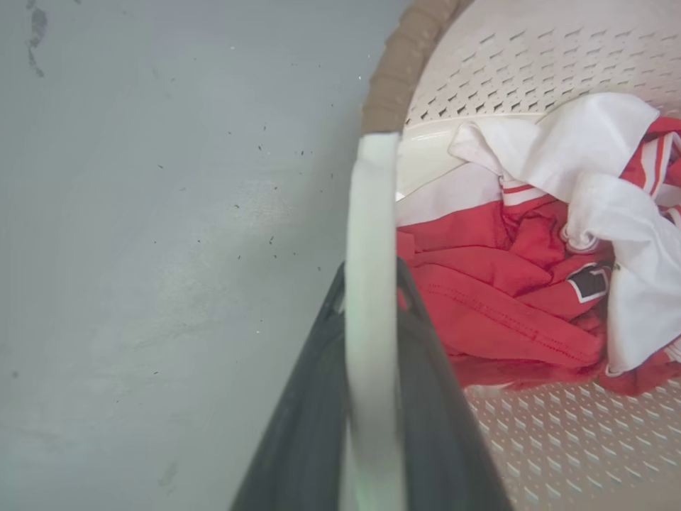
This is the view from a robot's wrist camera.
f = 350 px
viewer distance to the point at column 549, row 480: 0.191 metres
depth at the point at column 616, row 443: 0.199 metres
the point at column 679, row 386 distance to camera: 0.214 metres
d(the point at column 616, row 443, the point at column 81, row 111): 0.411 metres
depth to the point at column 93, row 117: 0.243 metres
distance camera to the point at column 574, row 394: 0.228 metres
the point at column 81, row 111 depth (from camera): 0.242 metres
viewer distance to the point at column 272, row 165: 0.250 metres
